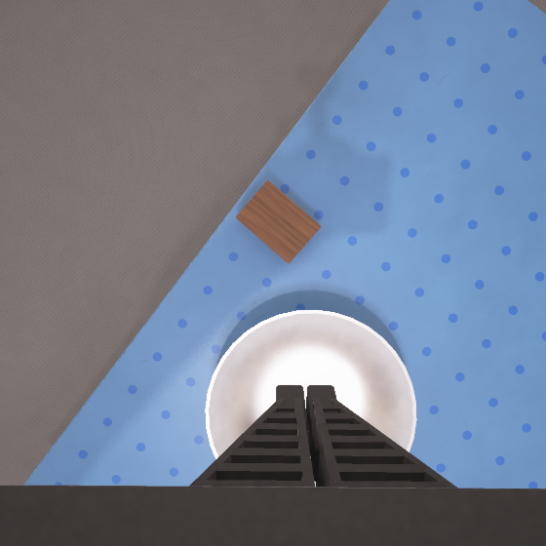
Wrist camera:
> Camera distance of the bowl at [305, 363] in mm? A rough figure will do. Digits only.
411
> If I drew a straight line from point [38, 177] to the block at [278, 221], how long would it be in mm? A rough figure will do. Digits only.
1074
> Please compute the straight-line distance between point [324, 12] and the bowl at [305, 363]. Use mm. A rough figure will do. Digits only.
1122
